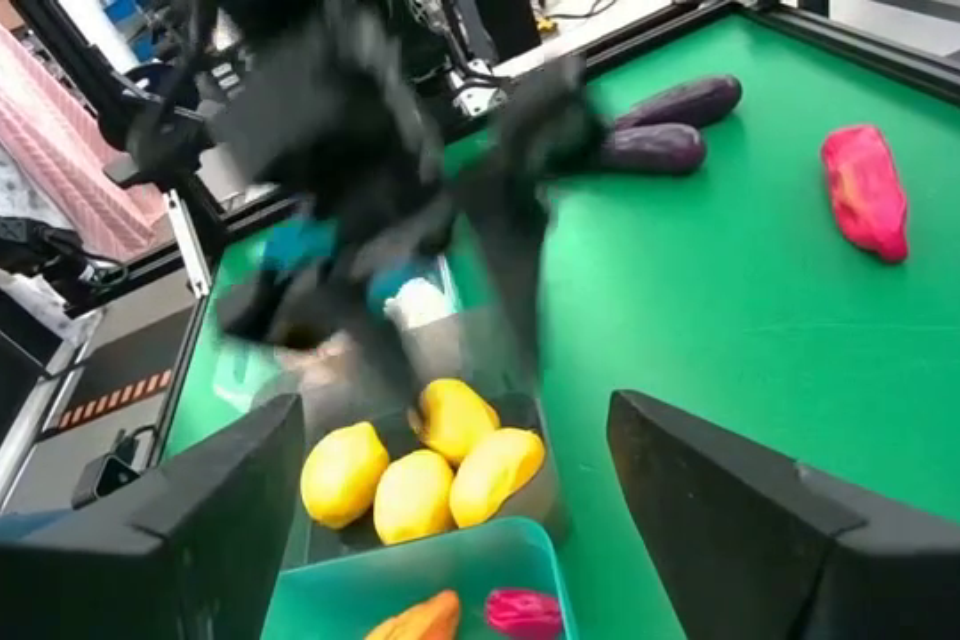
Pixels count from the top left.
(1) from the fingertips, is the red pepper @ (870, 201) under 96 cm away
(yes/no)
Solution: Yes
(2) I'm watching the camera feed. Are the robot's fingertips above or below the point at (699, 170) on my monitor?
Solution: The robot's fingertips appear below the point at (699, 170) in the image.
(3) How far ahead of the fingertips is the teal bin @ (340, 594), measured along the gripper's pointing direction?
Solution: Around 16.1 cm to go.
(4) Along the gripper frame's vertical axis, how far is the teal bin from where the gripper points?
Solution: Estimate: 20.9 cm down.
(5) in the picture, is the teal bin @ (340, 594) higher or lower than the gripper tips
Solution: The teal bin @ (340, 594) is lower in the picture.
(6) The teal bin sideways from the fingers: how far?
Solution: Around 4.6 cm to the left.
